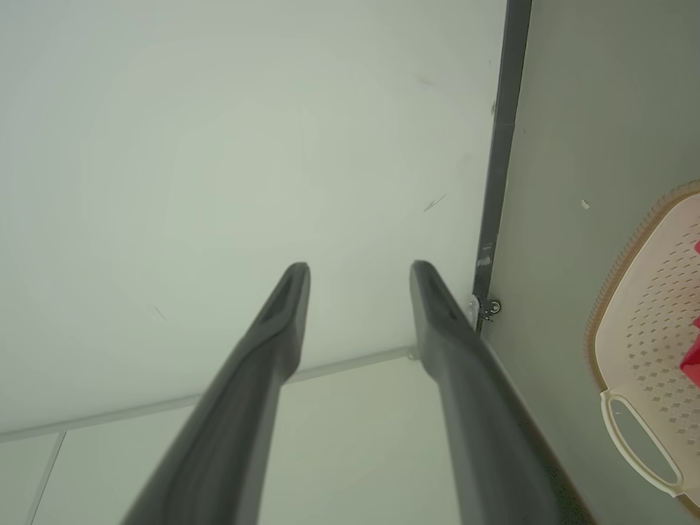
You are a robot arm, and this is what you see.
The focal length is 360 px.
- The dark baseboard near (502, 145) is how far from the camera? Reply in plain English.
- The depth of the dark baseboard near (502, 145) is 79.0 cm.
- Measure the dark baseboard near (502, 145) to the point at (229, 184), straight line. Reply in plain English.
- The estimated distance from the point at (229, 184) to the dark baseboard near (502, 145) is 58.6 cm.
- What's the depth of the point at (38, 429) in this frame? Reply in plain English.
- Relative to the camera, the point at (38, 429) sits at a depth of 95.9 cm.
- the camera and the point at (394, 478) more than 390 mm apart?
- yes
